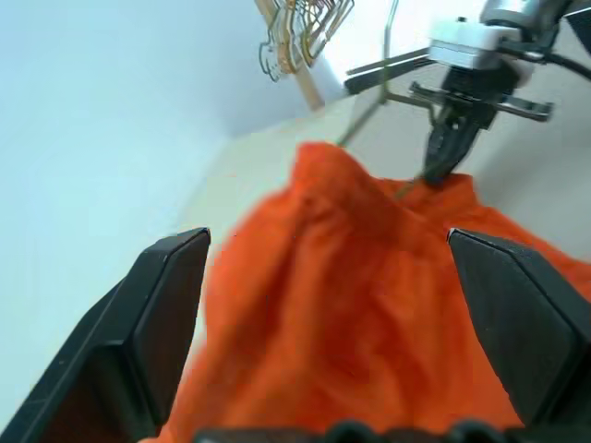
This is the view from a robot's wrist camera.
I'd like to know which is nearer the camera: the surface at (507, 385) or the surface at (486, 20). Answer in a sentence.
The surface at (507, 385) and the surface at (486, 20) differ in depth, and the closer of them is the surface at (507, 385).
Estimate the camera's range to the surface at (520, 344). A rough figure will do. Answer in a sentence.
Judging by eye, the surface at (520, 344) is 7 cm from the camera.
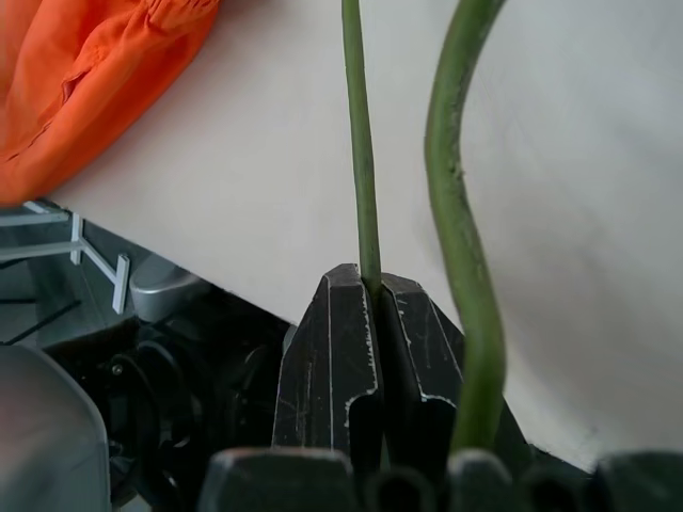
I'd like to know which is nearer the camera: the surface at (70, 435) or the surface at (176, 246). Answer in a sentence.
The surface at (70, 435) and the surface at (176, 246) differ in depth, and the closer of them is the surface at (176, 246).
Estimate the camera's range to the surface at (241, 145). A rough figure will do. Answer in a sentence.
Judging by eye, the surface at (241, 145) is 19 cm from the camera.
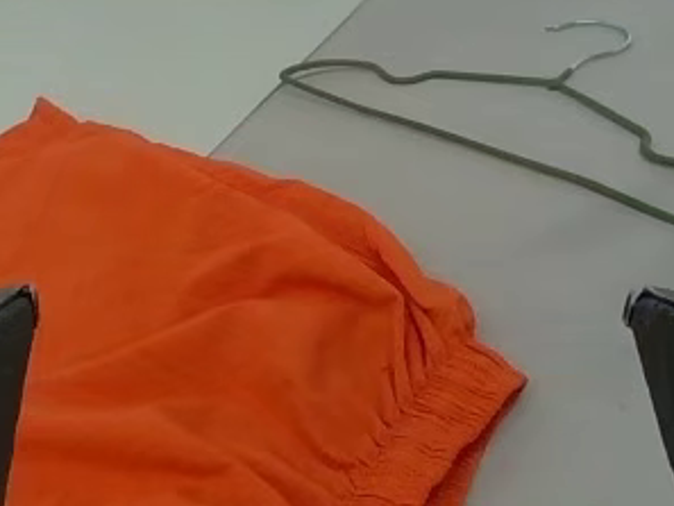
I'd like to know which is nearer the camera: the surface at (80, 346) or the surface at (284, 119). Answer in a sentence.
The surface at (80, 346) and the surface at (284, 119) differ in depth, and the closer of them is the surface at (80, 346).
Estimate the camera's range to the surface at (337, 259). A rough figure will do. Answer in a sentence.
Judging by eye, the surface at (337, 259) is 38 cm from the camera.
